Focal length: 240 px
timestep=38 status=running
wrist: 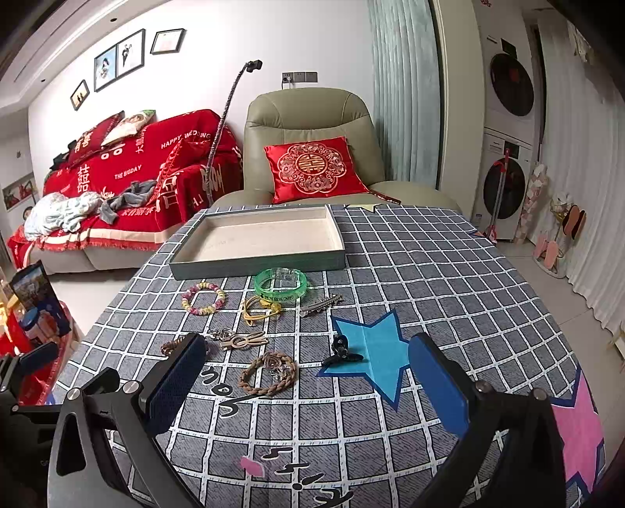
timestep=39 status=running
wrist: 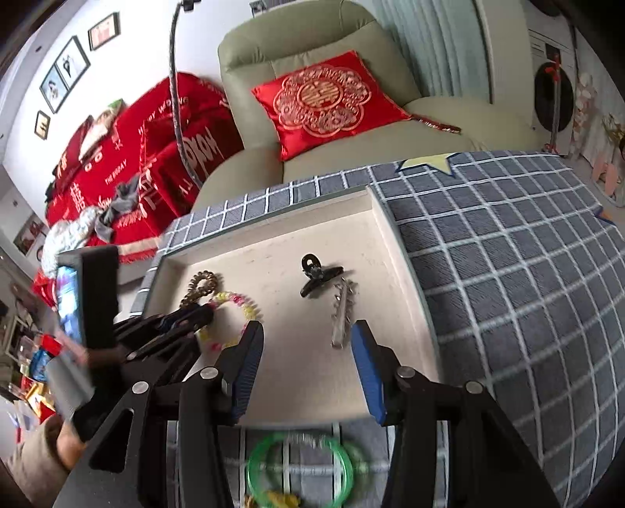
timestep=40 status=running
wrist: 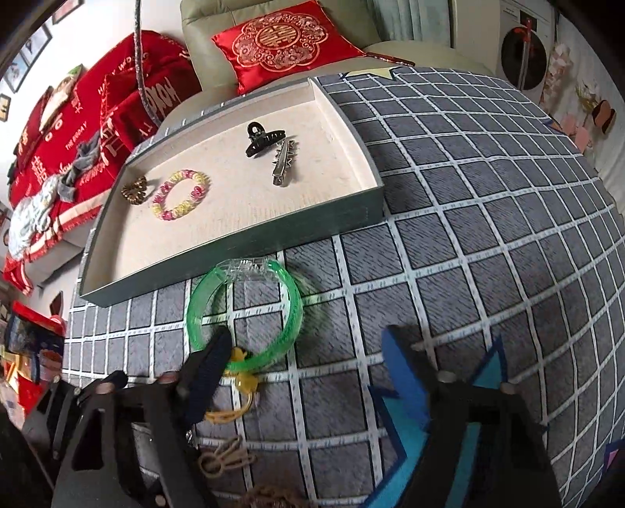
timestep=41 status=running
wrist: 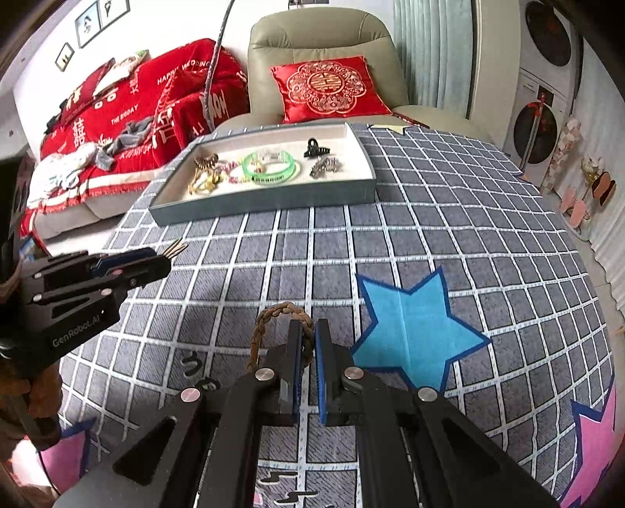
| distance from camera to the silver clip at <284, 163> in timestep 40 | 19 centimetres |
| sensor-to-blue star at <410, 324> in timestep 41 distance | 18 centimetres |
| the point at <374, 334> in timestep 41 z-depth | 18 centimetres |
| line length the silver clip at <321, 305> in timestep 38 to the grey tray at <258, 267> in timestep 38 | 12 centimetres |
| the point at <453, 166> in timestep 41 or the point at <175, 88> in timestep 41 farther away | the point at <175, 88> in timestep 41 |
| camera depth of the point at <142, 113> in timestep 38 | 131 centimetres |
